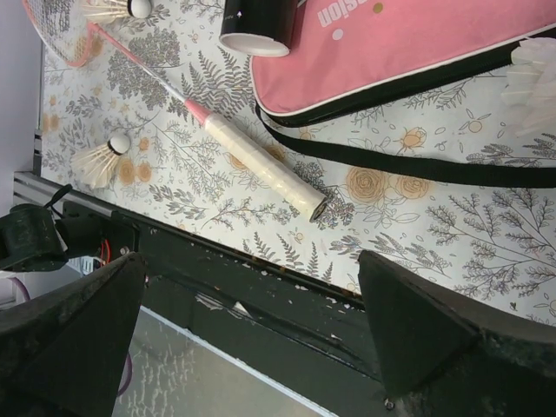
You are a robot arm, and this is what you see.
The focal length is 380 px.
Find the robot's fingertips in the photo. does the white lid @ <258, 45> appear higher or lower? higher
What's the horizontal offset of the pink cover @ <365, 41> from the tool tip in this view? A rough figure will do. right: 10 cm
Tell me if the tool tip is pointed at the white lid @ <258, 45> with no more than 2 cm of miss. no
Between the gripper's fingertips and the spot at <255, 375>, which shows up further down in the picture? the spot at <255, 375>
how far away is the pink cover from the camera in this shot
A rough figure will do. 32 cm
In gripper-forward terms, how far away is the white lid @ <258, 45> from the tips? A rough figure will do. 26 cm
